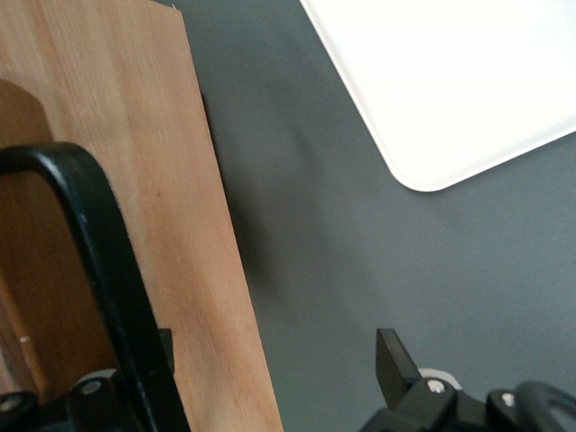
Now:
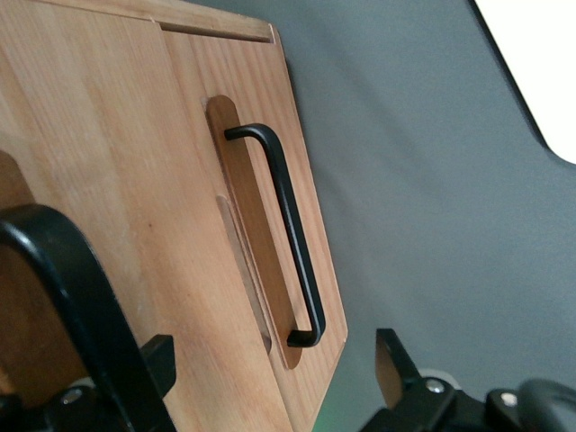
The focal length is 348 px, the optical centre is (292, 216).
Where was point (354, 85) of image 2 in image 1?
[251, 116]
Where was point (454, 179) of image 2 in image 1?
[331, 199]
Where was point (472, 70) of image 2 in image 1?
[336, 109]
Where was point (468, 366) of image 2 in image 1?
[356, 368]
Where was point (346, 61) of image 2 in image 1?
[245, 97]
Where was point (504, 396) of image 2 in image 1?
on the gripper
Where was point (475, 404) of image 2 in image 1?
on the gripper
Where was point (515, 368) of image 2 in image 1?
hidden
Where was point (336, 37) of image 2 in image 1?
[236, 77]
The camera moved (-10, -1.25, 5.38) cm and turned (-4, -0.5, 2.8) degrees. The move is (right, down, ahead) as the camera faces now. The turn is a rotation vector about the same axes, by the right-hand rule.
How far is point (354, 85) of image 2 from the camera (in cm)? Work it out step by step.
Same point in image 1: (251, 116)
Lens distortion: small
Without the rotation = (251, 116) rotated by (4, 0.5, -2.8) degrees = (248, 91)
Disparity in x = 248 - 354 = -106 px
Pixels from centre = 248 - 292 = -44 px
Depth = (focal length × move right - pixels from centre × move ahead) / disparity = (348 × (-10) - (-44) × 5.38) / (-106) = (-3480 - (-236.72)) / (-106) = -3243.28 / (-106) = 30.6 cm
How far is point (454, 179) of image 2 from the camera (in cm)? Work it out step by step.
Same point in image 1: (331, 199)
Lens distortion: small
Without the rotation = (331, 199) rotated by (4, 0.5, -2.8) degrees = (333, 173)
Disparity in x = 333 - 454 = -121 px
Pixels from centre = 333 - 292 = 41 px
Depth = (focal length × move right - pixels from centre × move ahead) / disparity = (348 × (-10) - 41 × 5.38) / (-121) = (-3480 - 220.58) / (-121) = -3700.58 / (-121) = 30.6 cm
